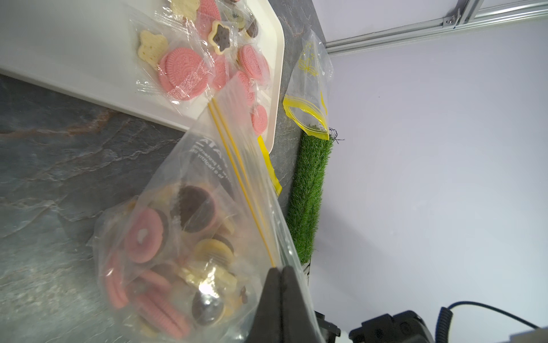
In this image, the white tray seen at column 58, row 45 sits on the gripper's left.
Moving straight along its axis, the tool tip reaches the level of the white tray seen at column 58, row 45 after 86 mm.
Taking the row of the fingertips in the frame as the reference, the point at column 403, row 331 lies below it.
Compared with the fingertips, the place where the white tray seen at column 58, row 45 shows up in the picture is higher.
